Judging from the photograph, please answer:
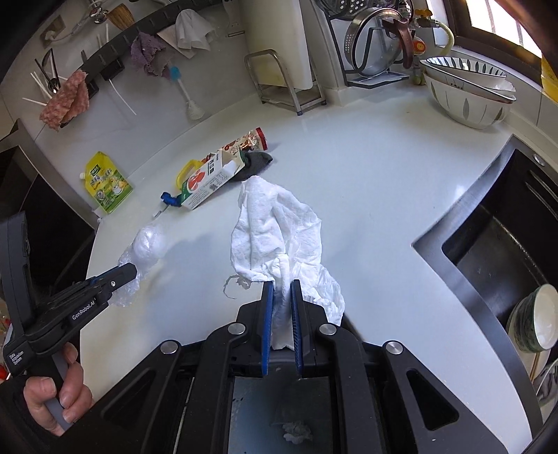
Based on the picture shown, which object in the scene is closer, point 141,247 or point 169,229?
point 141,247

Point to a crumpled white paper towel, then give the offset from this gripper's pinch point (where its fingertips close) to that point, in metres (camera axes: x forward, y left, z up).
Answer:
(276, 227), offset (0.016, 0.004, 0.044)

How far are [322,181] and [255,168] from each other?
0.358 feet

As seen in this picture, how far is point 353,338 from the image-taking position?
0.224 feet

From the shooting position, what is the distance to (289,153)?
0.34 m

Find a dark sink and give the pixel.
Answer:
(495,238)

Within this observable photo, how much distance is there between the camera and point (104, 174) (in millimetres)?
465

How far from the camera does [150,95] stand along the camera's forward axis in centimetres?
41.0

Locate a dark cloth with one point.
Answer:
(256, 162)

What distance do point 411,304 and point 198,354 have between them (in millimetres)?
171

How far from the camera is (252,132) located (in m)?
0.33

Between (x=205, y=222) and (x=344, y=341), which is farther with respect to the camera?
(x=205, y=222)

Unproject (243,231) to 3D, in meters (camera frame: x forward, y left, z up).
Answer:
(0.145, 0.025, 0.005)

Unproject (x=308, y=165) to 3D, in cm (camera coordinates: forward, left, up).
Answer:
(30.7, -4.3, 11.0)

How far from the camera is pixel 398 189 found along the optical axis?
22.9 centimetres

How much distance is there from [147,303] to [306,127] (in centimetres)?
41.2

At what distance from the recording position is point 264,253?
0.14 meters

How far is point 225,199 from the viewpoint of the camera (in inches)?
12.67

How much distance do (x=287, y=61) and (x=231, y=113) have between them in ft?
0.94

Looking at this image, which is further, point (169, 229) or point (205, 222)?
point (169, 229)
